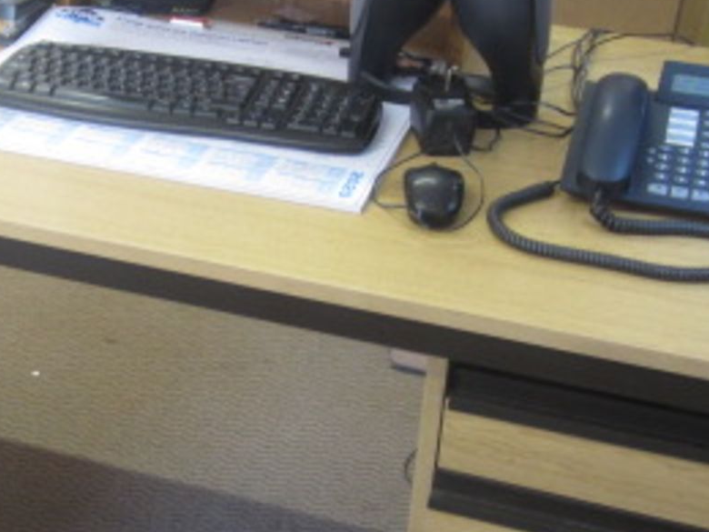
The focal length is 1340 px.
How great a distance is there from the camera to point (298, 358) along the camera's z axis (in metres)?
2.52

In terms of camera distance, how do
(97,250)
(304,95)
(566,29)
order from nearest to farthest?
(97,250) → (304,95) → (566,29)

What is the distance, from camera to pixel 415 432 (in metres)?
2.36

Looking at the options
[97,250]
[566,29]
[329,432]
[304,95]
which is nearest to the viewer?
[97,250]

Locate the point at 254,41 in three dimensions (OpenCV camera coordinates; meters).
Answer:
(-0.13, -0.29, 1.74)

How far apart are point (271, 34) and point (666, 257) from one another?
0.67 meters

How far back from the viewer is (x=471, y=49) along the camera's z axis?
68.5 inches

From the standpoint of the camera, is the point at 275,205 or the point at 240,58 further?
the point at 240,58

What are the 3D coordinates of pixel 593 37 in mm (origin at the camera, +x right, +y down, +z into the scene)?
(306, -296, 1818)

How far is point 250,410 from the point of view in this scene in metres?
2.35

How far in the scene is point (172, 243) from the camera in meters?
1.26

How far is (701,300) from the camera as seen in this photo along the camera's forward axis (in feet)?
4.14

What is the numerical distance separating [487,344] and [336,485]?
103 cm

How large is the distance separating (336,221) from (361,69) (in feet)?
0.89

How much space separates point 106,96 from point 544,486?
24.7 inches

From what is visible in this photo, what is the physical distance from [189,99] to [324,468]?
925 mm

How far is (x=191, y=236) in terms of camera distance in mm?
1277

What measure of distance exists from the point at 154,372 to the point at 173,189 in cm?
110

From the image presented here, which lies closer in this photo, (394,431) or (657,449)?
(657,449)

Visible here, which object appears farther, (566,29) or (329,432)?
(329,432)

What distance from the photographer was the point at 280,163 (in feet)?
4.70

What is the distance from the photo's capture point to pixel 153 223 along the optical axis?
1297mm

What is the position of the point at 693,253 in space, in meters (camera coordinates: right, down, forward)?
(0.32, -0.01, 1.34)
